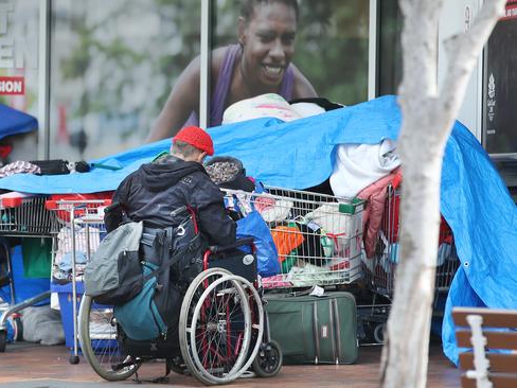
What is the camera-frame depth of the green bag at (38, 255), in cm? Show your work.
Edge pixels: (36, 237), (36, 278)
Physical size across the line of sight ≈ 32.1 cm
Size in the image = 278 - 237 = 41 px
Focal length ≈ 2700 px
Distance from the camera = focal length * physical size / size in the image = 2700 * 32.1 / 41 = 2113.9 cm
